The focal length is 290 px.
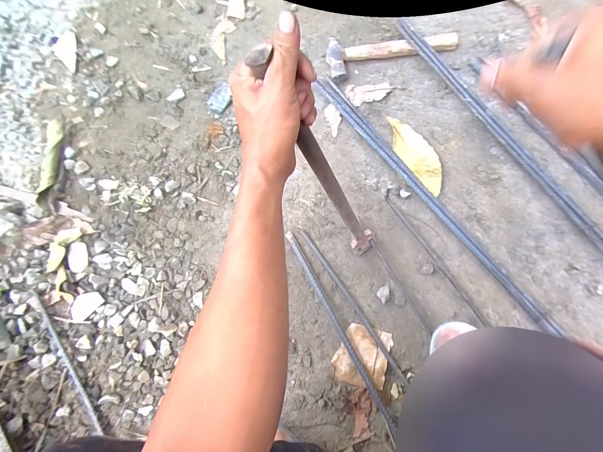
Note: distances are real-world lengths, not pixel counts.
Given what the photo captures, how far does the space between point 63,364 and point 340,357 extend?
19.61 inches

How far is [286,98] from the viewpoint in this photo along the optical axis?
25.0 centimetres

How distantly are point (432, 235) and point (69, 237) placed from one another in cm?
71.1

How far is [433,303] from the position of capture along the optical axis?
546 mm

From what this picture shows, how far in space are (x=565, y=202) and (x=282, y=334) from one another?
0.628 meters

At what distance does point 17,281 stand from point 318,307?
0.567 m

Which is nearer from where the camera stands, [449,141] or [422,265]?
[422,265]

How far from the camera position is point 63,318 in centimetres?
53.6

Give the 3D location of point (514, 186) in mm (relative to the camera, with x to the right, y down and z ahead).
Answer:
(448, -82, 588)

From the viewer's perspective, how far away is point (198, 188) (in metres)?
0.624

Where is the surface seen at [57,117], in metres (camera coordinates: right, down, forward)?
(-0.527, -0.235, 0.646)

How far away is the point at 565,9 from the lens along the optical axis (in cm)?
71.1

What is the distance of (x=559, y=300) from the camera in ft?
1.715

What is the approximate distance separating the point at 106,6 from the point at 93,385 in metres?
0.897

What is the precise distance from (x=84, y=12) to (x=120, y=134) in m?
0.385

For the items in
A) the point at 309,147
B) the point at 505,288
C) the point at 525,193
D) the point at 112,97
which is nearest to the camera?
the point at 309,147

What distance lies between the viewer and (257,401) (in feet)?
0.684

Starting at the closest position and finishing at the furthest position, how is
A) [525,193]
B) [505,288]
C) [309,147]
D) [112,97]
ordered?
[309,147] → [505,288] → [525,193] → [112,97]

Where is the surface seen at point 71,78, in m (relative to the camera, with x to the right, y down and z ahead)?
(-0.524, -0.335, 0.684)

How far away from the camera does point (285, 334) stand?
24.3 cm

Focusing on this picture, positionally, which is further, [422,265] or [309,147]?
[422,265]

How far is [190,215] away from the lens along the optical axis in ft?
1.979
